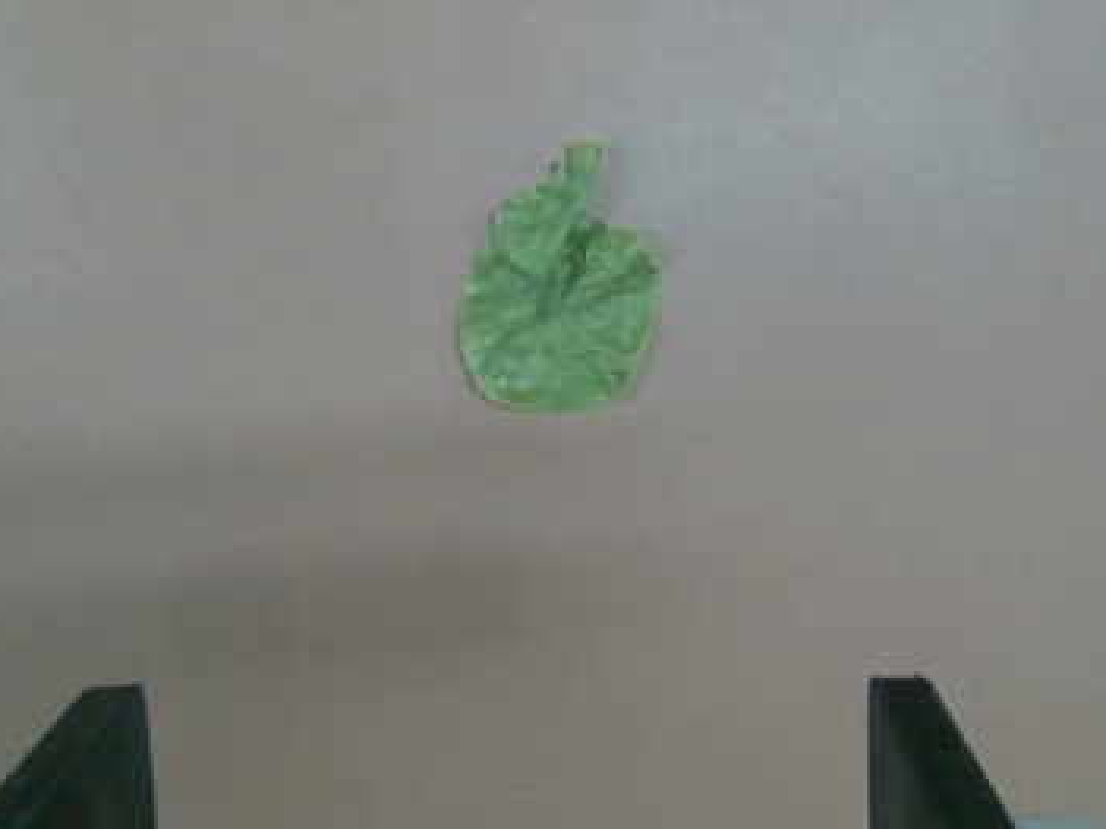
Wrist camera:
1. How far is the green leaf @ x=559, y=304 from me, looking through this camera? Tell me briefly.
Roughly 66.2 centimetres from the viewpoint.
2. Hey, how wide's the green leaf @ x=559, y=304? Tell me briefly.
I'd estimate 10.1 centimetres.
